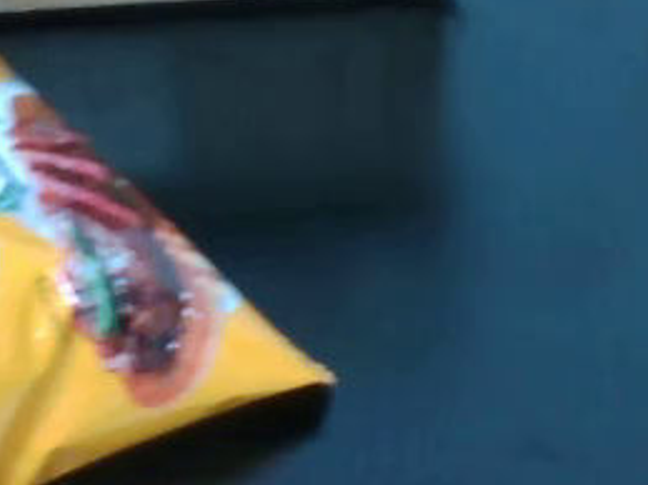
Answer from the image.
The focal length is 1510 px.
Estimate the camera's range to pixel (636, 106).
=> roughly 47.0 centimeters
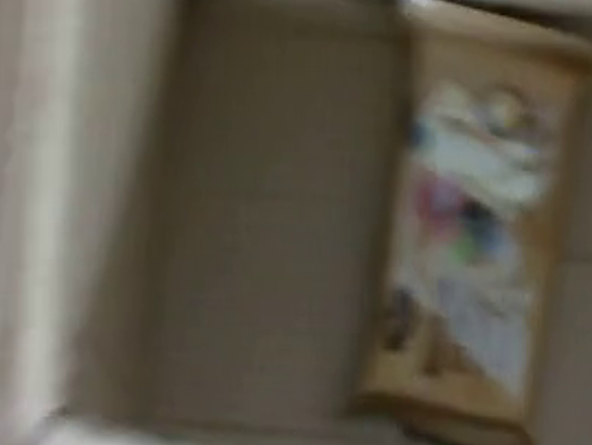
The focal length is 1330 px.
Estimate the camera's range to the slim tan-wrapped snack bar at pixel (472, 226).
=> roughly 44.9 centimeters
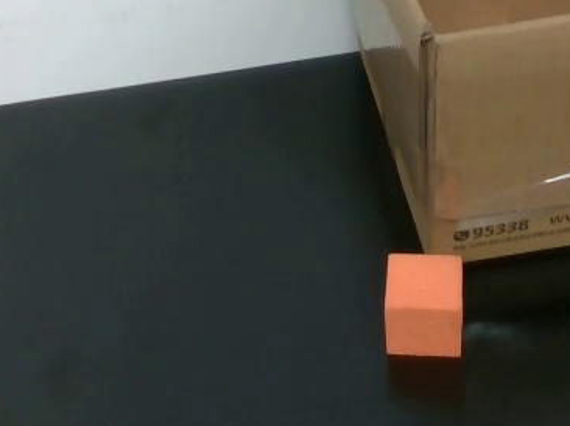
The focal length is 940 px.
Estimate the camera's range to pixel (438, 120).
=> roughly 42.6 centimeters
